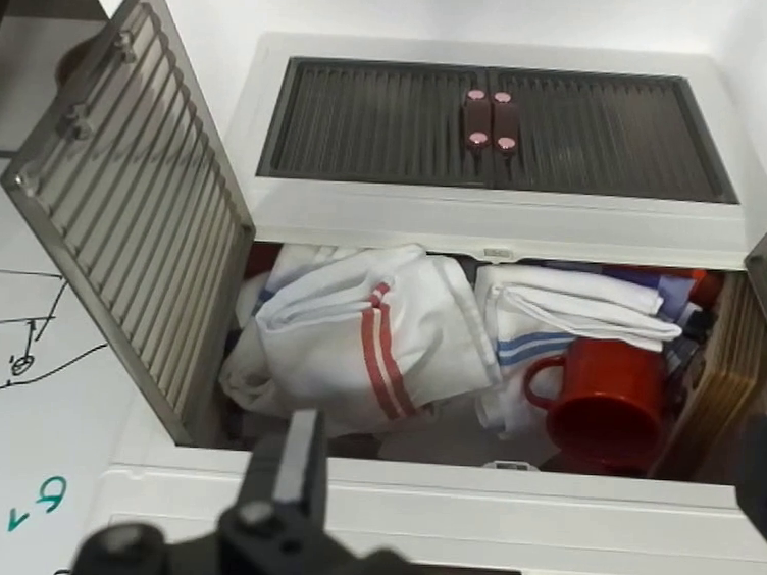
Along the camera's viewing axis, the lowest doors is 64.8 centimetres out.
The width of the red mug is 11.1 centimetres.
